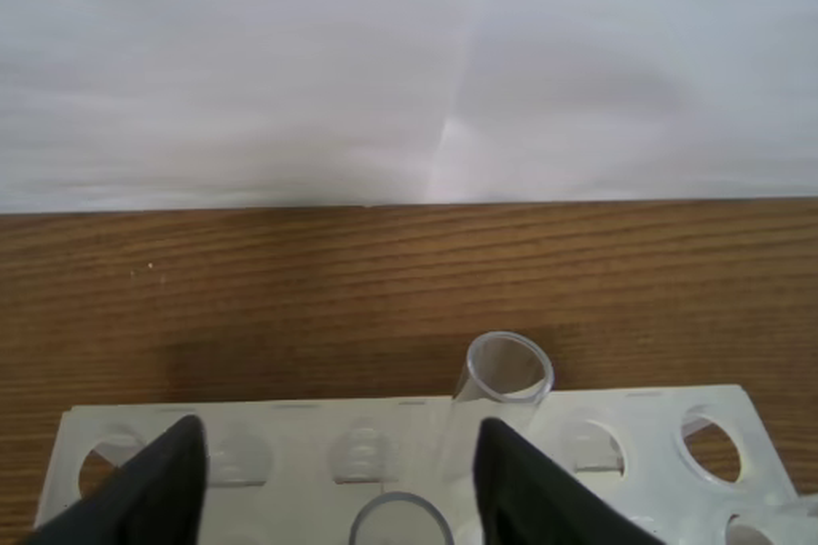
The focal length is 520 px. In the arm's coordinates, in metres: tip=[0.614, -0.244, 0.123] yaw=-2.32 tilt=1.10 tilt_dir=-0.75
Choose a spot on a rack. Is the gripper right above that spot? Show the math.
Rack: at (314, 497)
Spot straight below the gripper: (337, 491)
Offset right in the image: about -0.006 m
Offset up in the image: about -0.001 m
Image right, in the arm's axes = (cos(yaw), sin(yaw)) = (cos(-2.32), sin(-2.32)) = (-0.681, -0.732)
Image up, in the arm's axes = (-sin(yaw), cos(yaw)) = (0.732, -0.681)
Move = offset right * image right + offset up * image up = -0.006 * (-0.681, -0.732) + (-0.001) * (0.732, -0.681) = (0.003, 0.005) m
Goal = tip + move = (0.614, -0.244) + (0.003, 0.005) = (0.617, -0.239) m
Distance to move = sqrt(0.003^2 + 0.005^2) = 0.006 m
Lined up (within 0.02 m)? 0.006 < 0.02, so yes
